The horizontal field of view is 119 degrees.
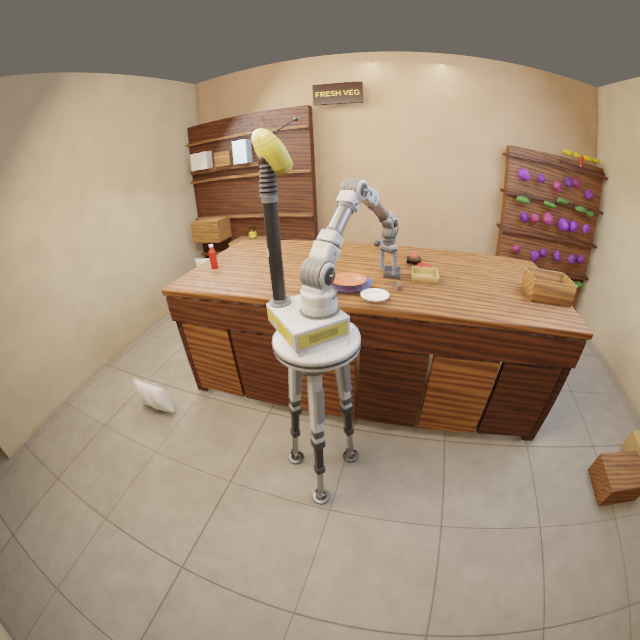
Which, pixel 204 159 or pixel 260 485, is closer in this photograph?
pixel 260 485

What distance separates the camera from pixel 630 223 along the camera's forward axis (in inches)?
68.19

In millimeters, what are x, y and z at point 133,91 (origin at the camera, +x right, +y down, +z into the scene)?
(-1956, -2397, 2170)

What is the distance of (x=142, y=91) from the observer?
2279mm

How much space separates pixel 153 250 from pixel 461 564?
12.537ft

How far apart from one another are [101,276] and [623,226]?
512.5cm

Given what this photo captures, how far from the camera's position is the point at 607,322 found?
7.155 feet

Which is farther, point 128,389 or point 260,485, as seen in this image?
point 128,389

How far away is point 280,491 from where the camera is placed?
5.002ft

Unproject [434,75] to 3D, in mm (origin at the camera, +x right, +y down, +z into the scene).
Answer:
(1201, -2566, 2351)

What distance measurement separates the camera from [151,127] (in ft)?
8.486

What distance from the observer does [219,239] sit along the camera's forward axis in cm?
349.9

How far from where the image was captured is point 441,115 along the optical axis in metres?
2.568

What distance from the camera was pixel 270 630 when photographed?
83.8cm

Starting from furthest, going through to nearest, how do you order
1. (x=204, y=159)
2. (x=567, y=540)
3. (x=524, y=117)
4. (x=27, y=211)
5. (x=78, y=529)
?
(x=204, y=159)
(x=524, y=117)
(x=27, y=211)
(x=78, y=529)
(x=567, y=540)

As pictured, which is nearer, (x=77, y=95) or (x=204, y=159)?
(x=77, y=95)

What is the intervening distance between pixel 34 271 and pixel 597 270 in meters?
5.427

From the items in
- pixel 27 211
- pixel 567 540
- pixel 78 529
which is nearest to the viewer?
pixel 567 540

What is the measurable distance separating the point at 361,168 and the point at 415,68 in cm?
133.8

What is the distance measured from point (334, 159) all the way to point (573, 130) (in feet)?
9.335

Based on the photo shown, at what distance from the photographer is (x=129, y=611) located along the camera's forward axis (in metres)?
0.793

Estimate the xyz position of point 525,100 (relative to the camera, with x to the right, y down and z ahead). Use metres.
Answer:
(2.186, -2.335, 2.155)

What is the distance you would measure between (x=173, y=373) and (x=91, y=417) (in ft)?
2.780
